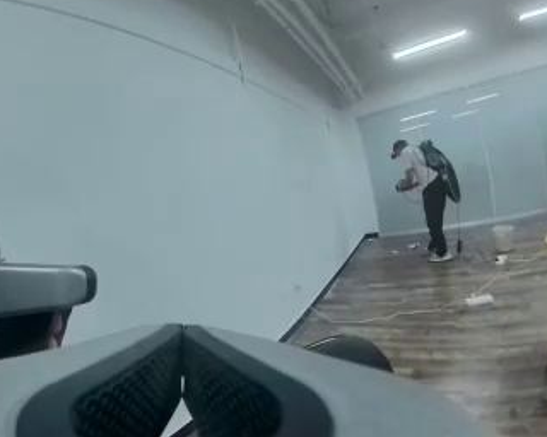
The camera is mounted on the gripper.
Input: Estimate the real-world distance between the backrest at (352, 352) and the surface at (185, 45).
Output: Roughly 1.70 m in a straight line.
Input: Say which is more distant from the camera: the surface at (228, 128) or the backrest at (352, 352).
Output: The surface at (228, 128) lies farther out.
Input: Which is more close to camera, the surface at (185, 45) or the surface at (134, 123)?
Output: Going with the surface at (134, 123).
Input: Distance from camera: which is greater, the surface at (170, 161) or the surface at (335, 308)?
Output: That would be the surface at (335, 308).
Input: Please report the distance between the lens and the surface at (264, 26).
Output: Approximately 2.45 m.
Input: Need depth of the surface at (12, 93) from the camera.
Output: Roughly 0.51 m from the viewpoint.
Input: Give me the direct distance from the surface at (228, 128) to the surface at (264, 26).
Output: Estimated: 1.74 m.
